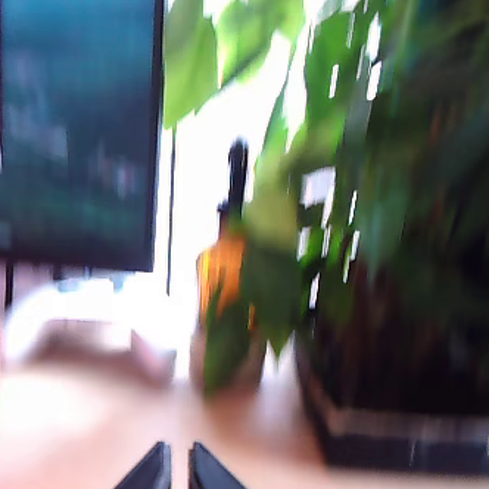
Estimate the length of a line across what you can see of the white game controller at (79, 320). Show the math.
Physical size ≈ 14.5 cm
Opposite edges: (11, 311), (179, 334)
Size in the image = √((179 − 11)² + (334 − 311)²) = 170 px
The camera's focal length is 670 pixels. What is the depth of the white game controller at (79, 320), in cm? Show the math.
Depth = focal length × physical size ÷ size in the image = 670 × 14.5 ÷ 170 = 57.1 cm
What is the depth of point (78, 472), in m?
0.427
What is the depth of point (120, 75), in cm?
40.2
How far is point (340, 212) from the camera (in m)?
0.406
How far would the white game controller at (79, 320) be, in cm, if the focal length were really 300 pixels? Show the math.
Depth = focal length × physical size ÷ size in the image = 300 × 14.5 ÷ 170 = 25.6 cm
